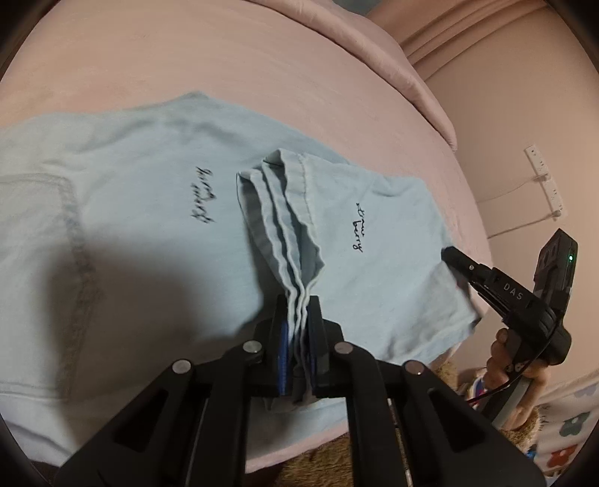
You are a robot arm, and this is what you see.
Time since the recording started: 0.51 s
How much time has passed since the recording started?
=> 0.51 seconds
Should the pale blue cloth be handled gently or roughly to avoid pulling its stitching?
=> Gently
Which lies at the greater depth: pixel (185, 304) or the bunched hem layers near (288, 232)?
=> The bunched hem layers near (288, 232) is more distant.
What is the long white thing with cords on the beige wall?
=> A power strip
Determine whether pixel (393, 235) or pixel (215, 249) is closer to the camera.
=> Closer: pixel (215, 249)
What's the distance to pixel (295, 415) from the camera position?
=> 9.9 centimeters from the camera.
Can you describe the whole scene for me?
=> A black gripper is pinching a folded part of a light blue garment that is spread over a pink surface. On the right, a hand holds a second black device marked DAS close to the edge of the cloth. A beige wall and some patterned fabric can be seen behind it.
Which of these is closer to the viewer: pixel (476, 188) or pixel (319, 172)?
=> Pixel (319, 172) is closer.
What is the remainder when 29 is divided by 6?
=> The remainder is 5, because 6 times 4 is 24 and 29 minus 24 is 5.
